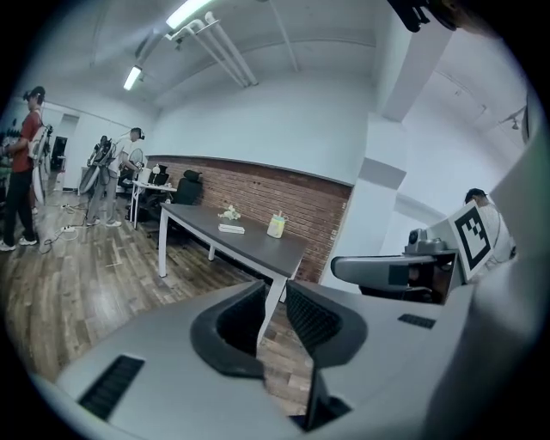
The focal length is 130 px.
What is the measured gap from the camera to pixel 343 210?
4.215 ft

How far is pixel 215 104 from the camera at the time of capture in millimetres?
1754

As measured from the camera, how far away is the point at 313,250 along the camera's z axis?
4.558 feet

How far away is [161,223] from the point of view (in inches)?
36.73

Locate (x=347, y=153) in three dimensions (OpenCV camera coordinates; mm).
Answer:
(732, -671, 1147)

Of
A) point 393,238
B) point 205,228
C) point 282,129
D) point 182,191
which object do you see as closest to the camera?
point 205,228

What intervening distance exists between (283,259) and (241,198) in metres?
1.25

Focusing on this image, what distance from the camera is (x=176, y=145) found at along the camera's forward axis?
209.3 centimetres

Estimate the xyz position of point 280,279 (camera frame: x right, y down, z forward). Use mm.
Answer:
(20, 267, 538)

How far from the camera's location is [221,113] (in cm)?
169.3

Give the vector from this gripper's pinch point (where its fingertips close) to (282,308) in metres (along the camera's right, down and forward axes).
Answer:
(0.058, 0.882, 1.092)

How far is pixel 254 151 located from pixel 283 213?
84.0cm

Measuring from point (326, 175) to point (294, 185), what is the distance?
1.235 feet

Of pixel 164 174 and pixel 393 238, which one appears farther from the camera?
pixel 164 174

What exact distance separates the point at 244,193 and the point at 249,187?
0.11m

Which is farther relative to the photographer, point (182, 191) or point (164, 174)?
point (164, 174)

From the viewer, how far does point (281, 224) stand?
0.99 meters

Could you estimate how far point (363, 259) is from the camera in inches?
4.30

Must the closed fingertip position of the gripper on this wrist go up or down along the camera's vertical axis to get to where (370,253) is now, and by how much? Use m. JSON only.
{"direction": "down", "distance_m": 0.261}

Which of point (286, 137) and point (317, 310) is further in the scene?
point (286, 137)

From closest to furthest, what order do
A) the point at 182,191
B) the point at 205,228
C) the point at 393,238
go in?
the point at 205,228 → the point at 393,238 → the point at 182,191

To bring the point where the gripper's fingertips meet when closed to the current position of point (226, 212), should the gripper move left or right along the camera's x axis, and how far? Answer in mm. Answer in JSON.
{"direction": "left", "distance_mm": 478}

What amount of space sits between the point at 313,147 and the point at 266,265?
1.28m

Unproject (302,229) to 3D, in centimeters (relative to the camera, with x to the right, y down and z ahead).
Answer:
(30.0, 11.3, 142.5)

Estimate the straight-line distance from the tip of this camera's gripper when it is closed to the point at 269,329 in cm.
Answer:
118.5

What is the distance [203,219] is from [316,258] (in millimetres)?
1186

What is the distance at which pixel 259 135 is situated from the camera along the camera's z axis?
57.62 inches
